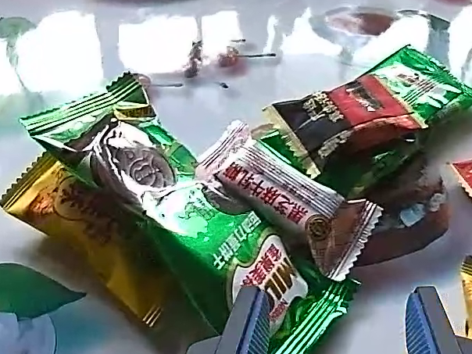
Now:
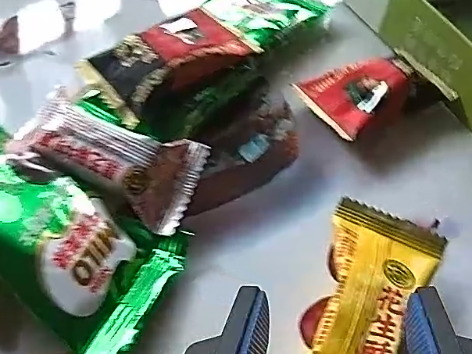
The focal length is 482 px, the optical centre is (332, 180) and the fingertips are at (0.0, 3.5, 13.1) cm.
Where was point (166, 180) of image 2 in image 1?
[344, 232]
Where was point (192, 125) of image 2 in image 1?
[365, 185]
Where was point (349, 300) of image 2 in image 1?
out of view
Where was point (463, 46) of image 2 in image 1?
out of view
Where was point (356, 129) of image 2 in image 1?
out of view
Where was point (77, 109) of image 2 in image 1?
[264, 150]
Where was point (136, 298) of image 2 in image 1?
[305, 331]
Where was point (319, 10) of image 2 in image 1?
[471, 95]
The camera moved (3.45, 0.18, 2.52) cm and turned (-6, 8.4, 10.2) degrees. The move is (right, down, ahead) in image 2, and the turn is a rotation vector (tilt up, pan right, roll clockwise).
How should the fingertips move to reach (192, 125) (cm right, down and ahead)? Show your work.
Same point in image 1: (365, 185)
Lens distortion: small
Corrected for the turn = (365, 185) rotated by (6, -8.4, -10.2) degrees = (290, 135)
Shift in x = 290 - 192 = 98 px
Pixels from centre = 290 - 332 = -42 px
Depth = (focal length × move right - pixels from centre × move ahead) / shift = (482 × 3.45 - (-42) × 2.52) / 98 = (1662.9 - (-105.84)) / 98 = 1768.74 / 98 = 18.0 cm
Right of the camera ≈ -5.5 cm
Down from the camera ≈ -2.1 cm
Offset = (right, down, depth) - fingertips = (-5.5, -2.1, 18.0) - (0.0, 3.5, 13.1) = (-5.5, -5.6, 4.9) cm
Between the fingers? no
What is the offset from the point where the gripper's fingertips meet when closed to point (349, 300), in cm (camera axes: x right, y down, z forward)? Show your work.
Same point in image 1: out of view, so can't triangulate
Estimated depth ≈ 13.4 cm
Right of the camera = (x - centre x) × depth / focal length = (349 - 332) × 13.4 / 482 = 0.5 cm
Down from the camera = (y - centre y) × depth / focal length = (300 - 180) × 13.4 / 482 = 3.3 cm
Offset = (right, down, depth) - fingertips = (0.5, 3.3, 13.4) - (0.0, 3.5, 13.1) = (0.5, -0.2, 0.3) cm
Between the fingers? yes
